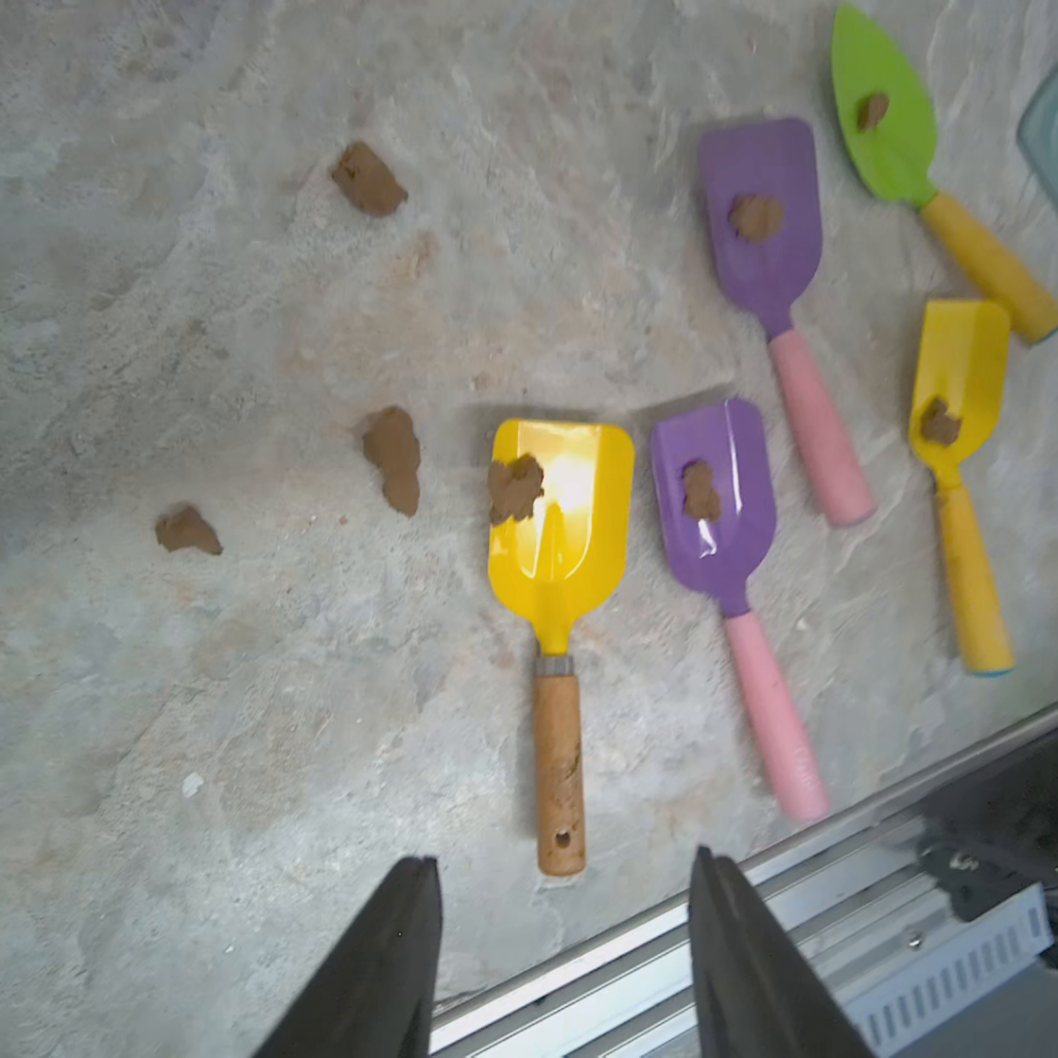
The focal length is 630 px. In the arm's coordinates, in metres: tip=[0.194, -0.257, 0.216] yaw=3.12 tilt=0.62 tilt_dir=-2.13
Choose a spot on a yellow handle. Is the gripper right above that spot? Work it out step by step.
Yellow handle: pixel (959, 396)
Spot straight below the gripper: (413, 666)
Gap right in the image ≈ 0.313 m
Gap up in the image ≈ 0.133 m
Image right, in the arm's axes = (cos(yaw), sin(yaw)) = (cos(3.12), sin(3.12)) = (-1.000, 0.022)
Image up, in the arm's axes = (-sin(yaw), cos(yaw)) = (-0.022, -1.000)
Move = gap right · image right + gap up · image up = 0.313 · (-1.000, 0.022) + 0.133 · (-0.022, -1.000) = (-0.316, -0.126) m
Target = tip + move = (0.194, -0.257) + (-0.316, -0.126) = (-0.122, -0.383) m
Length of the move = √((-0.316)² + (-0.126)²) = 0.340 m
Lined up (within 0.02 m)? 0.340 ≥ 0.02, so no
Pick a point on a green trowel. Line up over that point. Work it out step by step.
Green trowel: pixel (884, 115)
Spot straight below the gripper: (413, 666)
Gap right in the image ≈ 0.265 m
Gap up in the image ≈ 0.286 m
Image right, in the arm's axes = (cos(yaw), sin(yaw)) = (cos(3.12), sin(3.12)) = (-1.000, 0.022)
Image up, in the arm's axes = (-sin(yaw), cos(yaw)) = (-0.022, -1.000)
Move = gap right · image right + gap up · image up = 0.265 · (-1.000, 0.022) + 0.286 · (-0.022, -1.000) = (-0.271, -0.280) m
Target = tip + move = (0.194, -0.257) + (-0.271, -0.280) = (-0.077, -0.537) m
Length of the move = √((-0.271)² + (-0.280)²) = 0.390 m
Lined up to begin with (within 0.02 m)? 0.390 ≥ 0.02, so no
